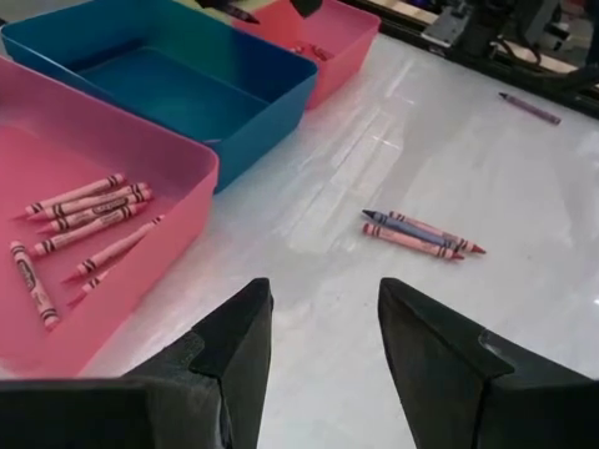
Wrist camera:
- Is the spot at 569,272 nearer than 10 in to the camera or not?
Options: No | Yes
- No
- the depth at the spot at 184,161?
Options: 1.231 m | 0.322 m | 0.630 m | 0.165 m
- 0.322 m
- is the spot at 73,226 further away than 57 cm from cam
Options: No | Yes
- No
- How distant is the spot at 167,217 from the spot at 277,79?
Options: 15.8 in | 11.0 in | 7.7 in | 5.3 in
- 11.0 in
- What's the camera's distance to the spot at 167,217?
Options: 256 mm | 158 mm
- 256 mm
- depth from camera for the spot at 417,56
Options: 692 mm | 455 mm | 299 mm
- 692 mm
